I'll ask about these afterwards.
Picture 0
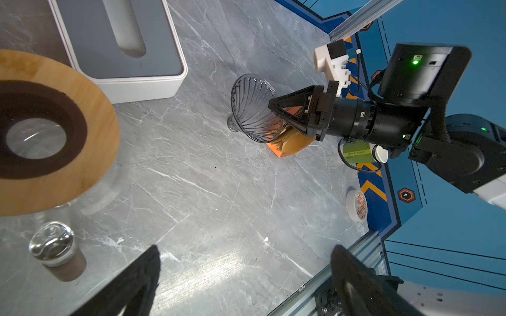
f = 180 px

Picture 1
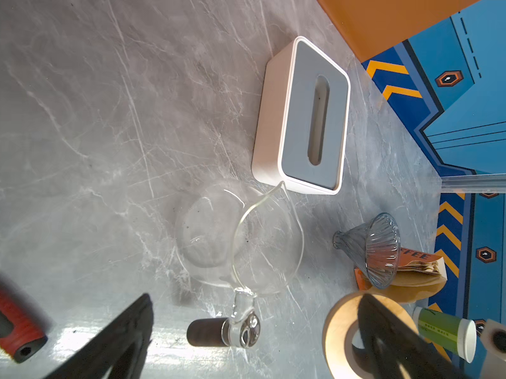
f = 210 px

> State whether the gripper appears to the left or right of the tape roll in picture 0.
right
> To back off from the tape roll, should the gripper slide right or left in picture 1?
left
